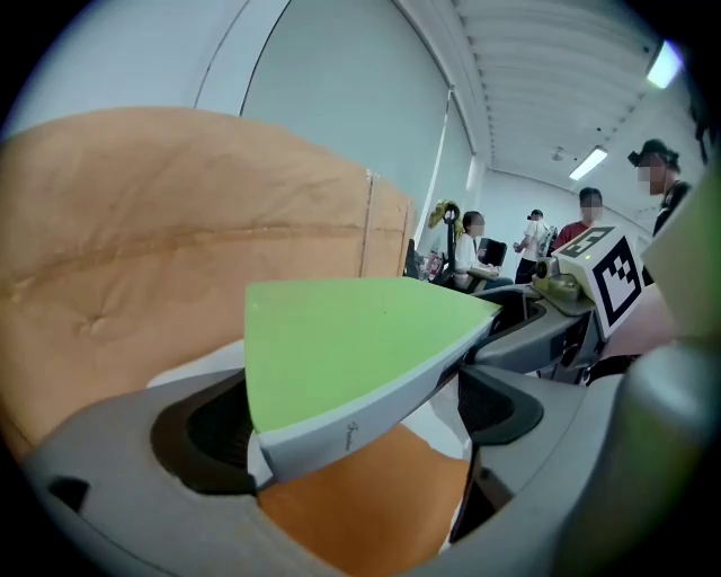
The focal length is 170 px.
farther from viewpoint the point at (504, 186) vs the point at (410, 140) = The point at (504, 186)
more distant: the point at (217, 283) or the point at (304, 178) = The point at (304, 178)
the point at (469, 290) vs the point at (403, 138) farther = The point at (469, 290)
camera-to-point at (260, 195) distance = 0.298 meters
